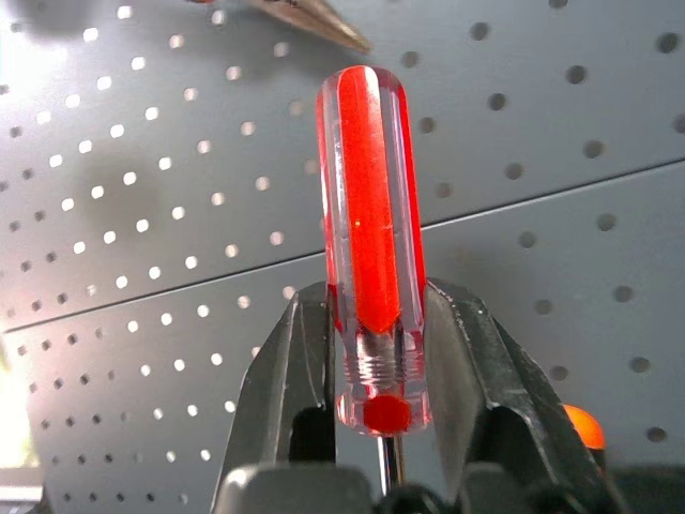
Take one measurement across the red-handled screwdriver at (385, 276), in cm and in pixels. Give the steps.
Physical span ≈ 2.3 cm
Edges: (329, 281), (424, 274)
Apparent span = √((424 - 329)² + (281 - 274)²) = 95 px
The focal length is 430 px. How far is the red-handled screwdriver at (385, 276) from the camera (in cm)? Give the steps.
Distance from the camera = focal length × physical span / apparent span = 430 × 2.3 / 95 = 10.4 cm
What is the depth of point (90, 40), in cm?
20.6
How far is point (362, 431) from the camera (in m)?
0.10
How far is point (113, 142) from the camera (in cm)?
20.9
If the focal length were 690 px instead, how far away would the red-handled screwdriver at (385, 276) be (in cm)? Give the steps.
Distance from the camera = focal length × physical span / apparent span = 690 × 2.3 / 95 = 16.7 cm
